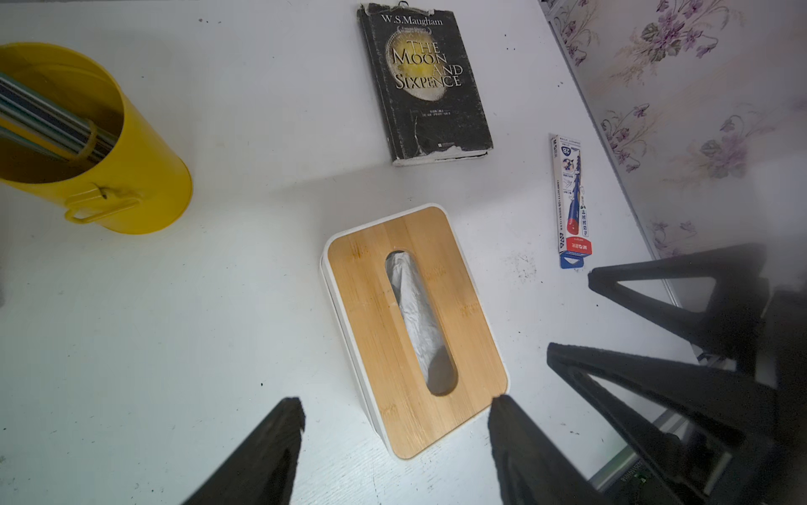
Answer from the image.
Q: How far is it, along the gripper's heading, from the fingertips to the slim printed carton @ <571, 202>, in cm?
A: 35.7
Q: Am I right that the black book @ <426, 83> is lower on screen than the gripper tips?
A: no
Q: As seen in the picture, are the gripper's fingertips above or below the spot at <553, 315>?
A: below
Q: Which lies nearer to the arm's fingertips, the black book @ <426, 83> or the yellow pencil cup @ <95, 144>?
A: yellow pencil cup
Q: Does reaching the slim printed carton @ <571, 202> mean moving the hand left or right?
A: right
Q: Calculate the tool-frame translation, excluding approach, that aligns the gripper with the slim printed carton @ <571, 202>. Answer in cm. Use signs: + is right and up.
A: 26.8, -4.8
